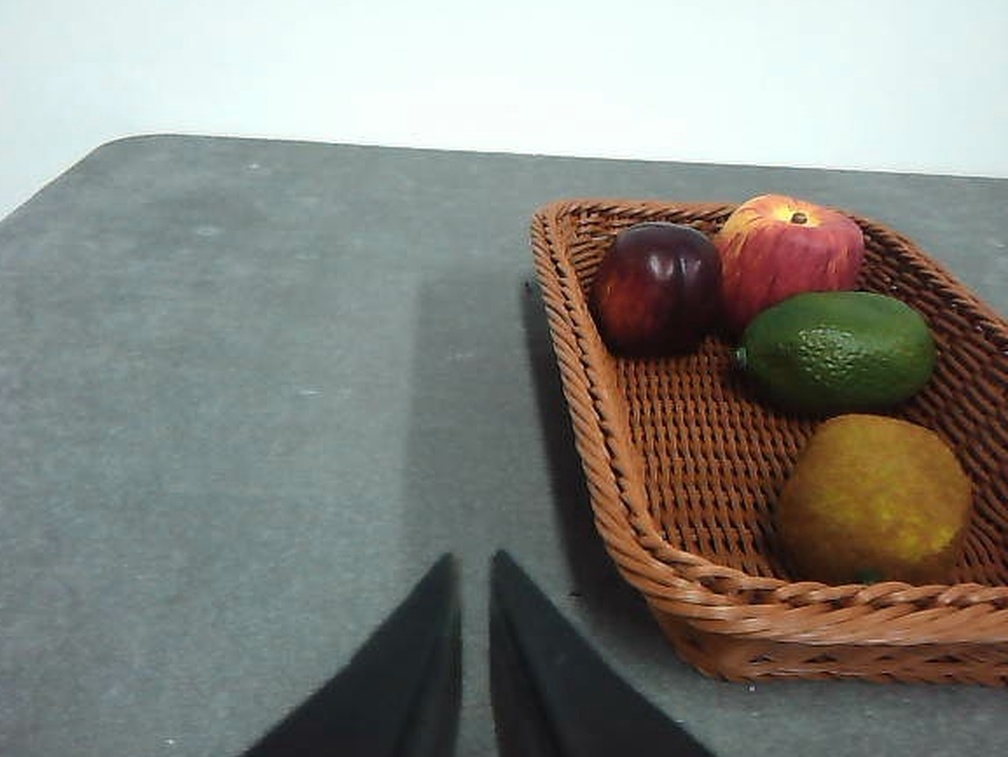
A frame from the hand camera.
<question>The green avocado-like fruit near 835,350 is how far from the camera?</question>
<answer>33.2cm</answer>
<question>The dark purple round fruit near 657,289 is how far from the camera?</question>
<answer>36.6cm</answer>
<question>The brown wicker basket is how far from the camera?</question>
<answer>27.0cm</answer>
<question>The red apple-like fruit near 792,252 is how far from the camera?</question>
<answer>36.9cm</answer>
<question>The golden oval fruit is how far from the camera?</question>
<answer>24.8cm</answer>
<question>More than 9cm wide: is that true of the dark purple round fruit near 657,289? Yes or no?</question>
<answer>no</answer>
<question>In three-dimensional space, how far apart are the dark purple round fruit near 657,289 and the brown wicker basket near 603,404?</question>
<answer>11.7cm</answer>
